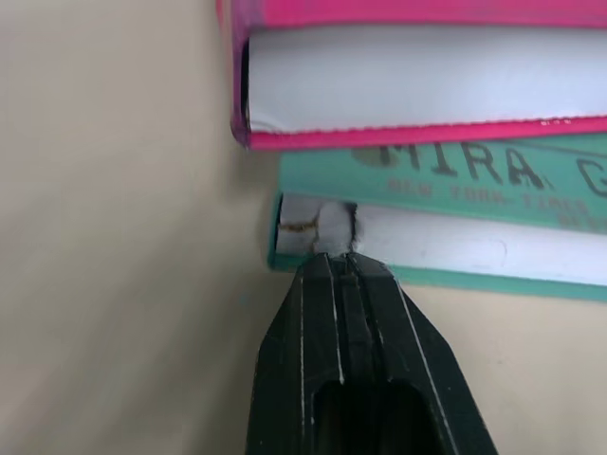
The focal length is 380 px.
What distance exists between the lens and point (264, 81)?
83 millimetres

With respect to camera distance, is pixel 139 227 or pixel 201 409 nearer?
pixel 201 409

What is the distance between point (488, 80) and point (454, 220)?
0.111 ft

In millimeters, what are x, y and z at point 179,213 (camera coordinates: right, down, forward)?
(-34, -4, 108)

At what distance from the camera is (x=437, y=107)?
88 mm

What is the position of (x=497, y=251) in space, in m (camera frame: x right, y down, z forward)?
(0.051, 0.006, 0.096)

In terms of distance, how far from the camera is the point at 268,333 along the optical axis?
0.217ft

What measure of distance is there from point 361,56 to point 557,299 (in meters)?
0.086

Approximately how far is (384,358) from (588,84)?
86mm

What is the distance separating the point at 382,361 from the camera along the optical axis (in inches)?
2.28

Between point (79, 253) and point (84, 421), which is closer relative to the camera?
point (84, 421)

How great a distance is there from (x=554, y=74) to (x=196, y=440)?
0.383 ft

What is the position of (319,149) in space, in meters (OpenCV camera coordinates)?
(0.005, -0.018, 0.087)

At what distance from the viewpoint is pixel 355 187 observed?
0.086 meters

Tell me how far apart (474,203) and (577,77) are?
0.131 ft

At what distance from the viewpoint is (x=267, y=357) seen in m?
0.061

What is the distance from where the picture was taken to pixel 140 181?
11.3cm

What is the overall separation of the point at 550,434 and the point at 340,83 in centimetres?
9.3

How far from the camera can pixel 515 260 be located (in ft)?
0.321

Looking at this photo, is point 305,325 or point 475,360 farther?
point 475,360

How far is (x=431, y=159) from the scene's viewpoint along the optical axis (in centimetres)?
9.0
